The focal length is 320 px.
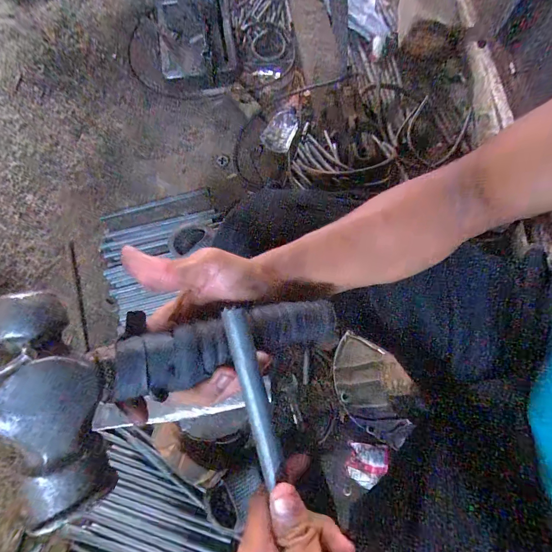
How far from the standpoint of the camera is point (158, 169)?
1.030 meters

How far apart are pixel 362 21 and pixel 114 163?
1.042 metres

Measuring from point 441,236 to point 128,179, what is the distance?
1.009m

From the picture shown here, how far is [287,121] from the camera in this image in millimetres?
1075

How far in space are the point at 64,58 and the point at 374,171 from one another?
124.8 centimetres

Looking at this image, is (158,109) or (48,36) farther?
(48,36)

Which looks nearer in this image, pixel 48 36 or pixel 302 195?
pixel 302 195

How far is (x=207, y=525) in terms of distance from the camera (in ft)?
2.305

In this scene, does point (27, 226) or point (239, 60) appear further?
point (239, 60)

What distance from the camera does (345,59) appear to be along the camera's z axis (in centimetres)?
113.3

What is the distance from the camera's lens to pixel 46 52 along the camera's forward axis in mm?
1224

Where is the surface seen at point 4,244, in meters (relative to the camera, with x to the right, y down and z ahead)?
(-0.832, -0.098, 0.981)

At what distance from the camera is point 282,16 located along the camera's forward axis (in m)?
1.230

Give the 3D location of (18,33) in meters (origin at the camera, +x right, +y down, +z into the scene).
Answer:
(-1.038, -0.977, 1.287)

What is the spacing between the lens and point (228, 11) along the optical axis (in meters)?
1.191

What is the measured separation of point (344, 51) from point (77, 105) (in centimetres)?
97.8

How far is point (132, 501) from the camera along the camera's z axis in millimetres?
727

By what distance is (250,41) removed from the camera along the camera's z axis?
1211mm

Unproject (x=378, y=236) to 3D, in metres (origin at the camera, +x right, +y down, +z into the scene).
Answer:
(0.095, -0.036, 0.296)

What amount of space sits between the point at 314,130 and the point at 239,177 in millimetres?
278

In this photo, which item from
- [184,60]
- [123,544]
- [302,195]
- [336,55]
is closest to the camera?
[123,544]

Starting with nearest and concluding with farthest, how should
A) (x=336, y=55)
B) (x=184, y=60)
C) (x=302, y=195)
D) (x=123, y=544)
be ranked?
(x=123, y=544), (x=302, y=195), (x=184, y=60), (x=336, y=55)

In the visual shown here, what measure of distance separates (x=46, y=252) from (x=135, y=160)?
39.9 cm
